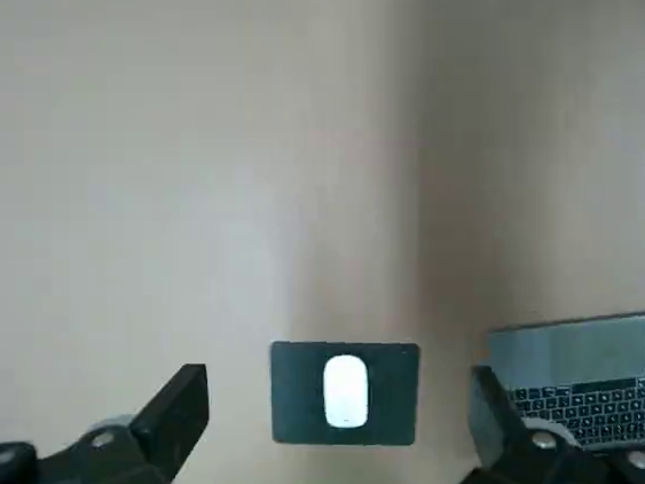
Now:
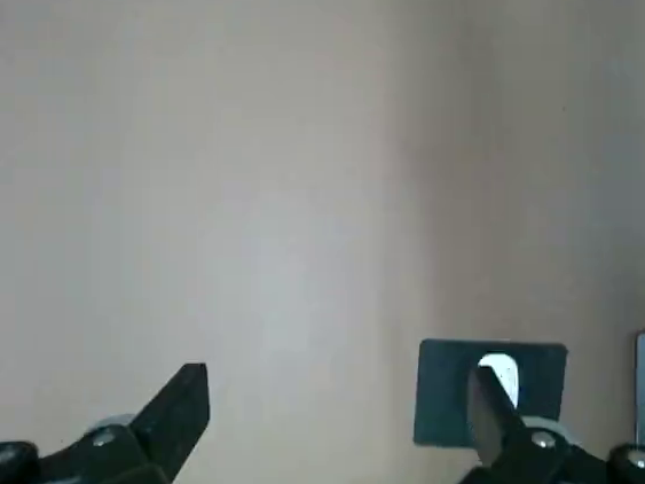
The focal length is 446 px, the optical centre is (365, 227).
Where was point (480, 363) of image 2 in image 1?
[328, 364]
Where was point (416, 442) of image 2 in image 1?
[276, 440]
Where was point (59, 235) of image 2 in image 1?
out of view
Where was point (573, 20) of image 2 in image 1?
[402, 10]
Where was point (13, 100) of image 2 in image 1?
out of view
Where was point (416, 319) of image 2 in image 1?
[263, 323]
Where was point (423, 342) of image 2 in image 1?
[273, 344]
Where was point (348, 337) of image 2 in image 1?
[197, 342]
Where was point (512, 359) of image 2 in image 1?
[361, 360]
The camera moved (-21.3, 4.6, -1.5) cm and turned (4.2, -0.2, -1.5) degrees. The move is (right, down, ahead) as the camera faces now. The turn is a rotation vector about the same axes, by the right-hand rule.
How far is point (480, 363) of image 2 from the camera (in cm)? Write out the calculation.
In image 1: (328, 364)
Lens distortion: small
Without the rotation = (328, 364) rotated by (-4.2, 0.2, 1.5) degrees = (325, 400)
Shift in x = 325 - 480 = -155 px
Pixels from centre = 325 - 365 = -40 px
Depth = (focal length × move right - pixels from centre × move ahead) / shift = (446 × (-21.3) - (-40) × (-1.5)) / (-155) = (-9499.8 - 60) / (-155) = -9559.8 / (-155) = 61.7 cm
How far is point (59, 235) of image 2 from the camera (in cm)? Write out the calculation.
In image 1: out of view, so can't triangulate
Depth by eye ≈ 59.6 cm
